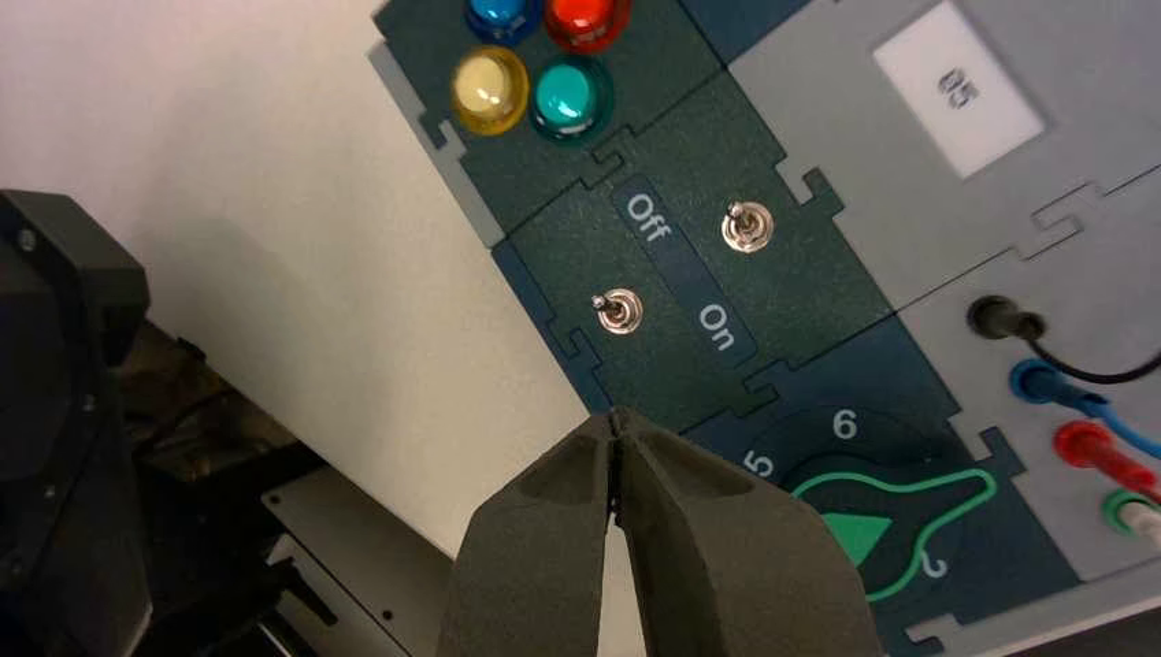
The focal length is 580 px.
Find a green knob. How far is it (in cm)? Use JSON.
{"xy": [876, 513], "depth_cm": 17.9}
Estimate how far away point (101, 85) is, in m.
0.399
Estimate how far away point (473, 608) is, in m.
0.069
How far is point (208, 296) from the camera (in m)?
0.387
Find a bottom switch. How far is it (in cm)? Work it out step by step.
Pixel: (616, 312)
Edge pixels: (612, 289), (627, 333)
Size in the image = sqrt((627 - 612)^2 + (333 - 289)^2) = 46 px
Real size ≈ 1.8 cm
Distance from the camera = focal length * real size / size in the image = 580 * 1.8 / 46 = 22.7 cm
